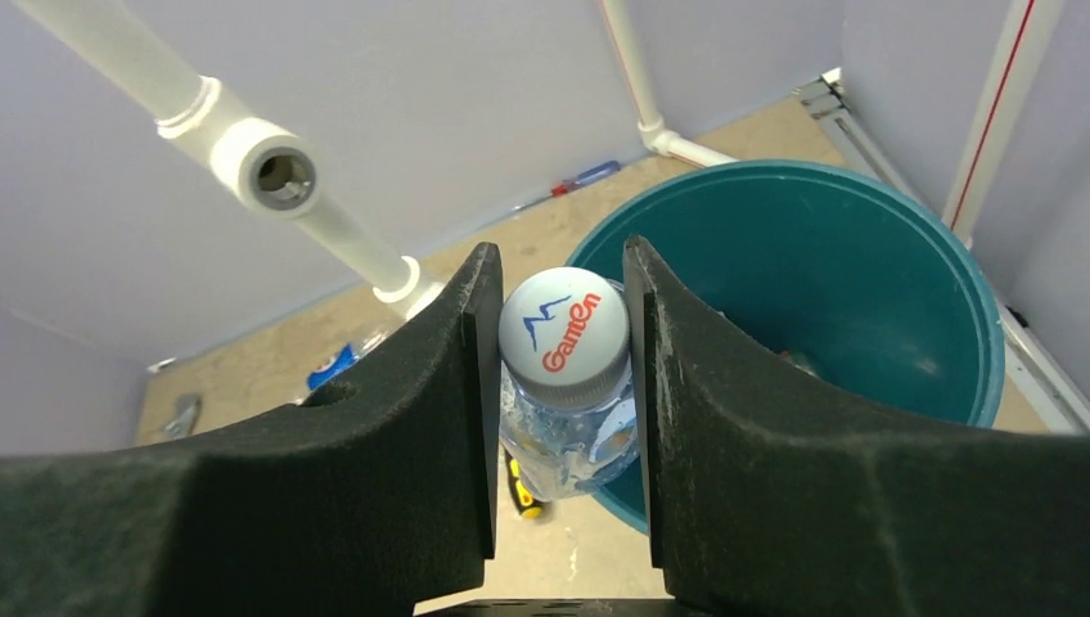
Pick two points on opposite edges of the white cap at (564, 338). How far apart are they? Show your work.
Actual size ≈ 3.2 cm
Edges: (564, 268), (564, 408)
Size in pixels = 408 − 268 = 140 px
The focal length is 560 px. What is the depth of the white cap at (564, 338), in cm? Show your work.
Depth = focal length × actual size ÷ size in pixels = 560 × 3.2 ÷ 140 = 12.8 cm
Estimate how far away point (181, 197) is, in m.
0.57
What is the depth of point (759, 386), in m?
0.07
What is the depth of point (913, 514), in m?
0.04
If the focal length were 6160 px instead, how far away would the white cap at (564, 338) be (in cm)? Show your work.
Depth = focal length × actual size ÷ size in pixels = 6160 × 3.2 ÷ 140 = 140.8 cm
